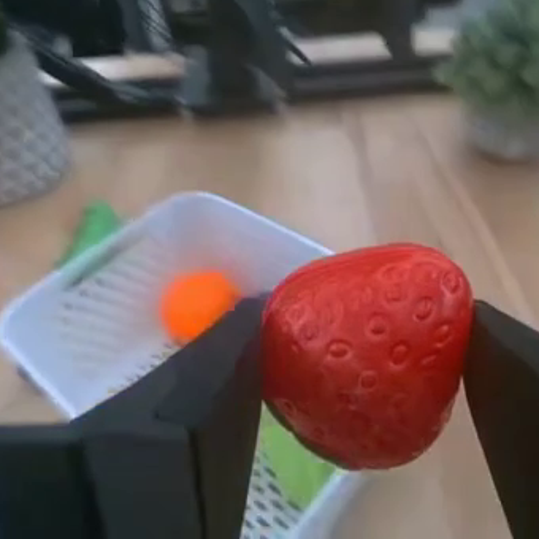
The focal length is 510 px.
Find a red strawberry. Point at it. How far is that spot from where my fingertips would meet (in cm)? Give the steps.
Where the fingertips would meet: at (359, 337), depth ≈ 10.9 cm
Red strawberry: at (368, 354), depth ≈ 9.3 cm
Forward = object depth - fingertip depth = 9.3 - 10.9 = -1.6 cm
Right of the fingertips ≈ 0.0 cm
Down from the fingertips ≈ 0.0 cm
Distance = sqrt(forward^2 + right^2 + down^2) = sqrt((-1.6)^2 + 0.0^2 + 0.0^2) = 1.6 cm
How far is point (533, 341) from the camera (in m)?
0.086
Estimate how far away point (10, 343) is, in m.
0.258
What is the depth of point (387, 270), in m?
0.098
